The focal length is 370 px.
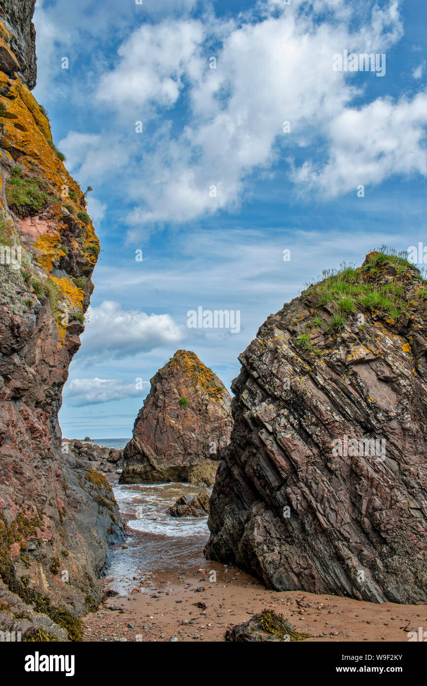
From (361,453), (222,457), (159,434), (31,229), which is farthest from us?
(159,434)

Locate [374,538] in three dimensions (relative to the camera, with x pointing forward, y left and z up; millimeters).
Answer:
(9594, -4142, -5017)

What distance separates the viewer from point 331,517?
991 cm

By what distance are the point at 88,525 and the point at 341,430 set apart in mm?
8802

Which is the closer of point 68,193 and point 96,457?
point 68,193

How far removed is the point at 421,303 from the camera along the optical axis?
1205 centimetres

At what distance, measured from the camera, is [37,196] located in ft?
40.5

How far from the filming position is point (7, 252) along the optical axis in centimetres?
889

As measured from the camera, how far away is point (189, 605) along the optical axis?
959 centimetres

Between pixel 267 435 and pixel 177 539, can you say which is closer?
pixel 267 435

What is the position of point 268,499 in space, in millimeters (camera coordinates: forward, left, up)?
(11336, -1671, -4759)

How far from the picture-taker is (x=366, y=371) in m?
11.1

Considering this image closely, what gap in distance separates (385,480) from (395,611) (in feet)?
9.36

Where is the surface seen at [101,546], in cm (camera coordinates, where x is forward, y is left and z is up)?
(1257, 378, -684)

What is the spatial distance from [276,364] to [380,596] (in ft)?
21.3

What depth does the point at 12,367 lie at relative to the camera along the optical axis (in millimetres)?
8680

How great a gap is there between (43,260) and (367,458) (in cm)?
1127

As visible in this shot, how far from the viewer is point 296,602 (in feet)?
29.7

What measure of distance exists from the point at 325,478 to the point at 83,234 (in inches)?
473

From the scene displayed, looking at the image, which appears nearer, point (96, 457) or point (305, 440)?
point (305, 440)

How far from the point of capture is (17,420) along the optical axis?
880 cm

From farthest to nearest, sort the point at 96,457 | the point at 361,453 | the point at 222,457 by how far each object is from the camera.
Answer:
the point at 96,457
the point at 222,457
the point at 361,453

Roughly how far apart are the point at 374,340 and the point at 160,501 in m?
20.2
